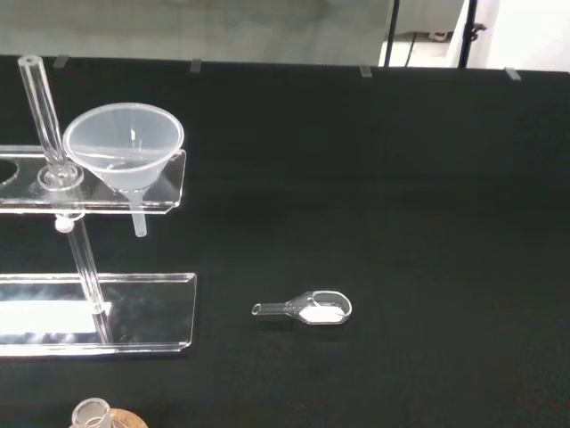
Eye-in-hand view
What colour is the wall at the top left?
Grey
Which one is less deep in the scene, the funnel seen at column 126, row 142 or the scoop seen at column 308, row 309?
funnel
How far does the camera sit from the spot at column 295, row 387 in metres? No need to be exact. Number only.
0.53
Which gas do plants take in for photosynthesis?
Plants take in carbon dioxide for photosynthesis.
What's the length of the vector from the scoop seen at column 308, row 309 to the funnel seen at column 126, row 142 in metres? No need to be exact. Number only.
0.26
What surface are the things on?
They are on a plain black surface.
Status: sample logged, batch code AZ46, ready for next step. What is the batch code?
The batch code is AZ46.
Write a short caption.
A funnel sits in a clear stand, with a small transparent scoop lying nearby.
Give me the range from the camera to the spot at column 459, row 61. [metres] No need to be exact. Number only.
1.35
